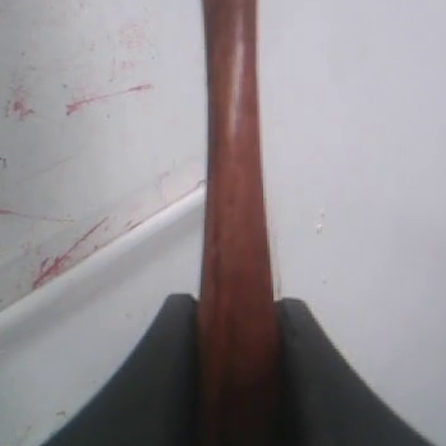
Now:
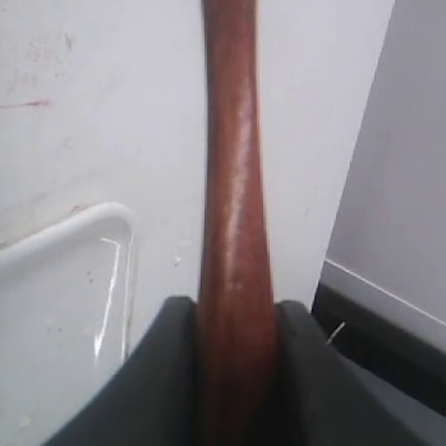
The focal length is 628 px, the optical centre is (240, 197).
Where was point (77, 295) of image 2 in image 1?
hidden
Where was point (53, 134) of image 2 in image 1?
[161, 114]
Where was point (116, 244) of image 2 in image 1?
hidden
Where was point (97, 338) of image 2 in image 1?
hidden
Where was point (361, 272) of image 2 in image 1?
out of view
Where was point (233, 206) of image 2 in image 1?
moved
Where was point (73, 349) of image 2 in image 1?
hidden
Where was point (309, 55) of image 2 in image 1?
out of view
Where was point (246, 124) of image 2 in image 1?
moved
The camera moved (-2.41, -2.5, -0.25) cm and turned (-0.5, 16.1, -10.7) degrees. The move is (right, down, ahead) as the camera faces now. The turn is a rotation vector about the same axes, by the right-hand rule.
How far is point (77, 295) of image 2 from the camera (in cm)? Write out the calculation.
Match in image 1: hidden, so can't triangulate
Depth ~ 29.9 cm
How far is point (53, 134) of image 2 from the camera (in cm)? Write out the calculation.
Match in image 1: (161, 114)
Lens distortion: small
With the camera's turn undone = (161, 114) rotated by (0.5, -16.1, 10.7) degrees = (-10, 70)
Shift in y = 70 - 134 = -64 px
Pixels from centre = 70 - 197 = -127 px
Depth = (focal length * move down - pixels from centre * move ahead) / shift = (628 * (-2.5) - (-127) * (-0.25)) / (-64) = (-1570 - 31.75) / (-64) = -1601.75 / (-64) = 25.0 cm
